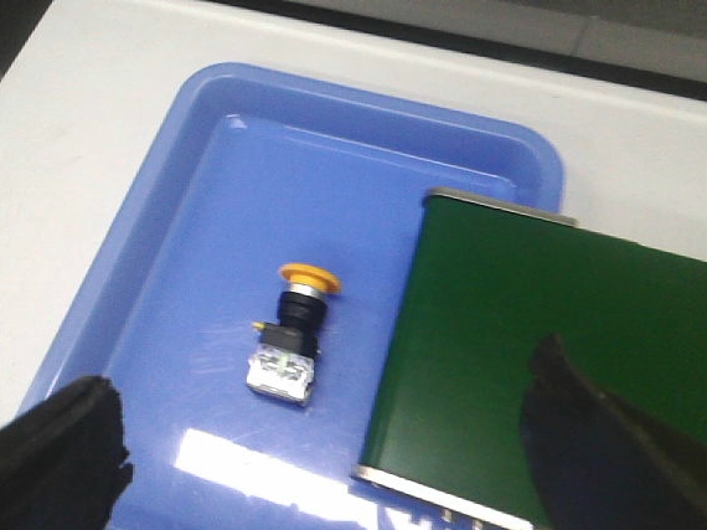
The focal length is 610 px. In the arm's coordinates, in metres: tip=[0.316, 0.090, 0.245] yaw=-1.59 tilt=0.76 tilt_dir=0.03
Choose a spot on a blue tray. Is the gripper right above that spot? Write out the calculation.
Blue tray: at (211, 149)
Going straight down, the gripper lands at: (323, 503)
Offset right in the image ≈ -0.086 m
Offset up in the image ≈ 0.235 m
Image right, in the arm's axes = (cos(yaw), sin(yaw)) = (cos(-1.59), sin(-1.59)) = (-0.019, -1.000)
Image up, in the arm's axes = (-sin(yaw), cos(yaw)) = (1.000, -0.019)
Move = offset right × image right + offset up × image up = -0.086 × (-0.019, -1.000) + 0.235 × (1.000, -0.019) = (0.237, 0.082) m
Goal = tip + move = (0.316, 0.090) + (0.237, 0.082) = (0.553, 0.172) m
Length of the move = √(0.237² + 0.082²) = 0.251 m
Lined up (within 0.02 m)? 0.251 ≥ 0.02, so no
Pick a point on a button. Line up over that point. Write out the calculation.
Button: at (290, 336)
Going straight down, the gripper lands at: (323, 503)
Offset right in the image ≈ -0.021 m
Offset up in the image ≈ 0.086 m
Image right, in the arm's axes = (cos(yaw), sin(yaw)) = (cos(-1.59), sin(-1.59)) = (-0.019, -1.000)
Image up, in the arm's axes = (-sin(yaw), cos(yaw)) = (1.000, -0.019)
Move = offset right × image right + offset up × image up = -0.021 × (-0.019, -1.000) + 0.086 × (1.000, -0.019) = (0.086, 0.019) m
Goal = tip + move = (0.316, 0.090) + (0.086, 0.019) = (0.402, 0.109) m
Length of the move = √(0.086² + 0.019²) = 0.088 m
Lined up before moving (within 0.02 m)? 0.088 ≥ 0.02, so no
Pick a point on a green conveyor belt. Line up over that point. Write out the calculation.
Green conveyor belt: at (520, 336)
Going straight down, the gripper lands at: (323, 503)
Offset right in the image ≈ 0.097 m
Offset up in the image ≈ 0.078 m
Image right, in the arm's axes = (cos(yaw), sin(yaw)) = (cos(-1.59), sin(-1.59)) = (-0.019, -1.000)
Image up, in the arm's axes = (-sin(yaw), cos(yaw)) = (1.000, -0.019)
Move = offset right × image right + offset up × image up = 0.097 × (-0.019, -1.000) + 0.078 × (1.000, -0.019) = (0.076, -0.098) m
Goal = tip + move = (0.316, 0.090) + (0.076, -0.098) = (0.392, -0.008) m
Length of the move = √(0.076² + (-0.098)²) = 0.124 m
Lined up before moving (within 0.02 m)? 0.124 ≥ 0.02, so no
